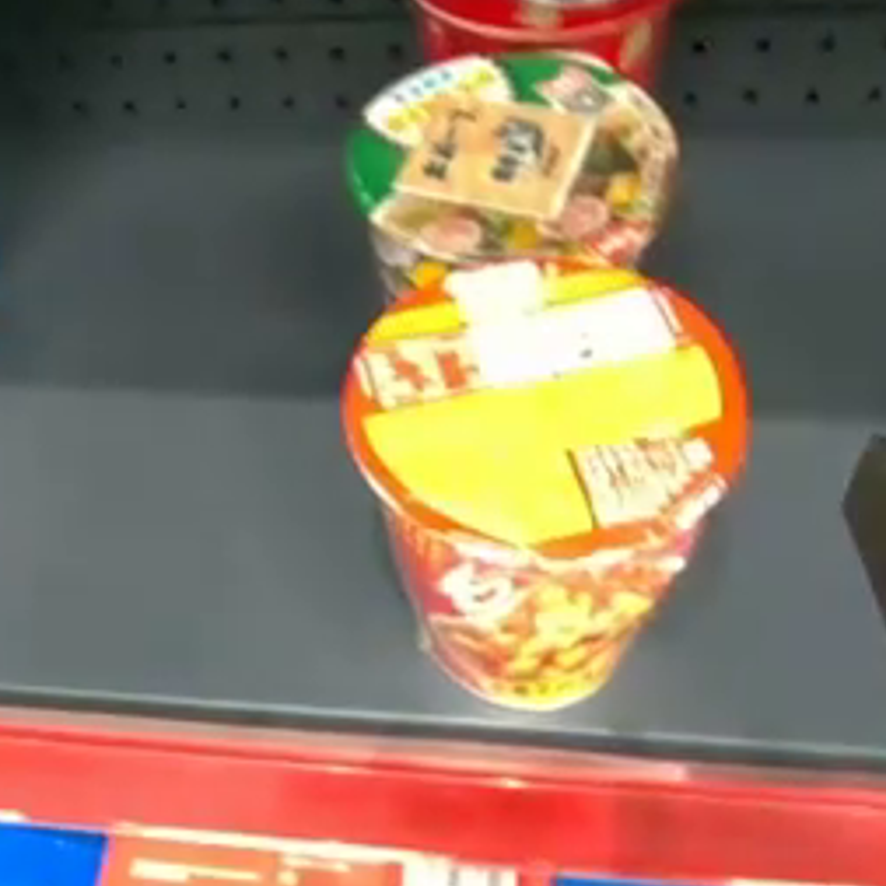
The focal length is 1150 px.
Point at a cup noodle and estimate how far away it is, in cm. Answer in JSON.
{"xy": [541, 393], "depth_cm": 27.3}
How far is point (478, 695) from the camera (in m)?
0.35
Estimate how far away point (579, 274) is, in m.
0.30
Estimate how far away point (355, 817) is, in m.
0.35
